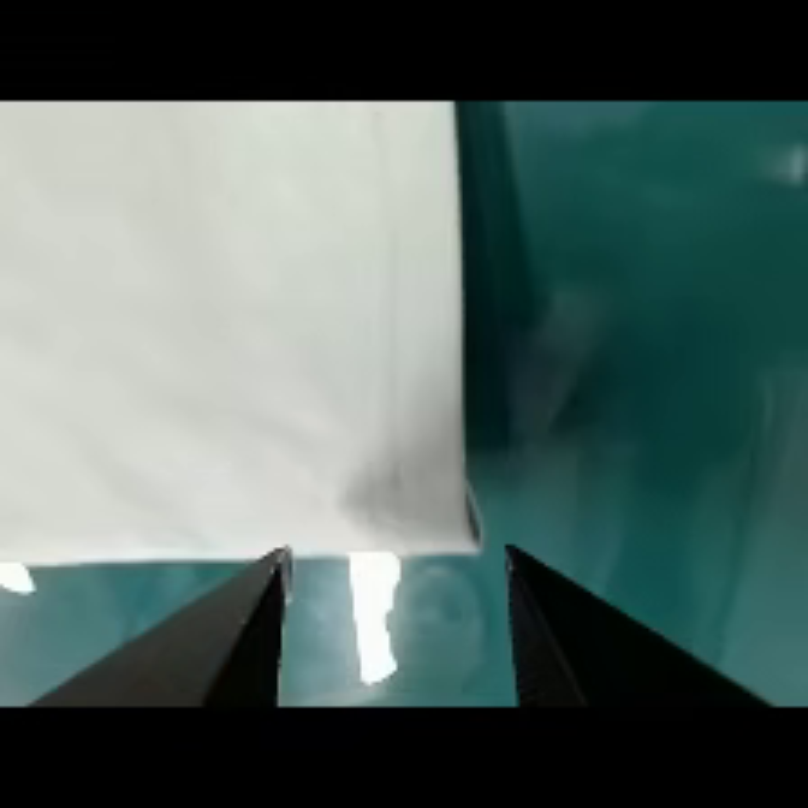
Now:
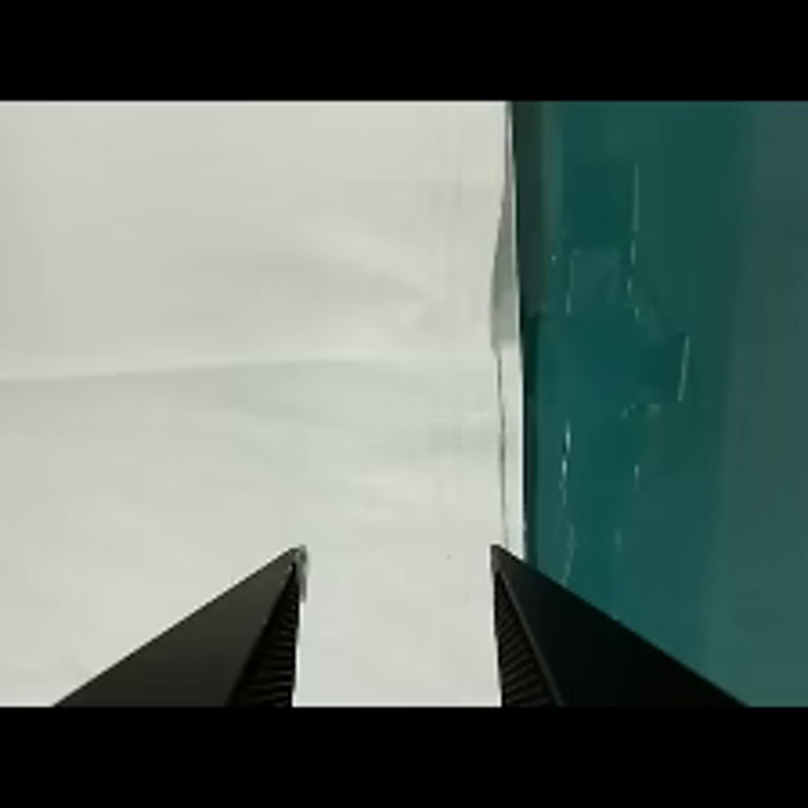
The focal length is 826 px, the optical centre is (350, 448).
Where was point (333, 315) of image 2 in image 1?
out of view
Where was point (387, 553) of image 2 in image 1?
[358, 279]
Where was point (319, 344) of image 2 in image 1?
out of view
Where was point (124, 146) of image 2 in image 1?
out of view
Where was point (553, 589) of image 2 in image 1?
on the gripper
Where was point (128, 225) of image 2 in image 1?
out of view
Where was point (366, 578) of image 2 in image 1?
[319, 324]
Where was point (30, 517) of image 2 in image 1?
out of view
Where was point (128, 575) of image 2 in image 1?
out of view
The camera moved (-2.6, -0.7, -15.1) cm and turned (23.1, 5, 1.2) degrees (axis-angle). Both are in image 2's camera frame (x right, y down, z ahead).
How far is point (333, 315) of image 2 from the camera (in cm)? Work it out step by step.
Match in image 1: out of view, so can't triangulate
Depth by eye ≈ 28.6 cm
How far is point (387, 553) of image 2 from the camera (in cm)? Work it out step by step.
Match in image 1: (358, 279)
Lens distortion: small
With the camera's turn undone = (358, 279) rotated by (-23.1, -5, -1.2) degrees = (285, 617)
Disparity in x = 285 - 387 = -102 px
Pixels from centre = 285 - 350 = -65 px
Depth = (focal length * move right - pixels from centre * move ahead) / disparity = (826 * (-2.6) - (-65) * (-15.1)) / (-102) = (-2147.6 - 981.5) / (-102) = -3129.1 / (-102) = 30.7 cm
